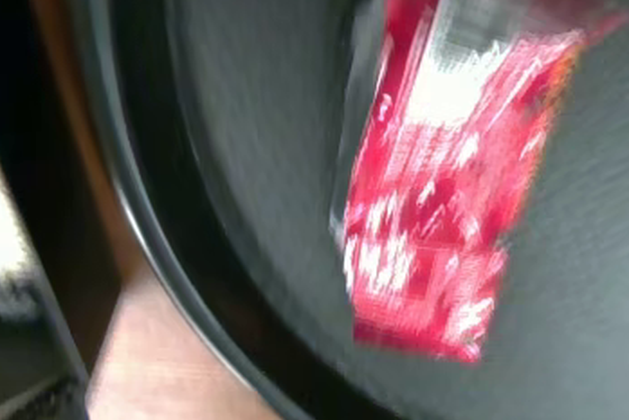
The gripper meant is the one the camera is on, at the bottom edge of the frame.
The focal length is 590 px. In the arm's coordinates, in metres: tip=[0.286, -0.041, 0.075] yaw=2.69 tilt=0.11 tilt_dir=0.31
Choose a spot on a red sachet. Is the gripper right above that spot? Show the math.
Red sachet: at (455, 143)
Spot straight below the gripper: (393, 193)
Error right in the picture ≈ 0.015 m
Error up in the picture ≈ 0.015 m
Picture right, in the arm's axes = (cos(yaw), sin(yaw)) = (cos(2.69), sin(2.69)) = (-0.900, 0.436)
Picture up, in the arm's axes = (-sin(yaw), cos(yaw)) = (-0.436, -0.900)
Move = error right * picture right + error up * picture up = 0.015 * (-0.900, 0.436) + 0.015 * (-0.436, -0.900) = (-0.020, -0.007) m
Goal = tip + move = (0.286, -0.041) + (-0.020, -0.007) = (0.266, -0.048) m
Length of the move = sqrt((-0.020)^2 + (-0.007)^2) = 0.021 m
Lined up (within 0.02 m)? 0.021 >= 0.02, so no
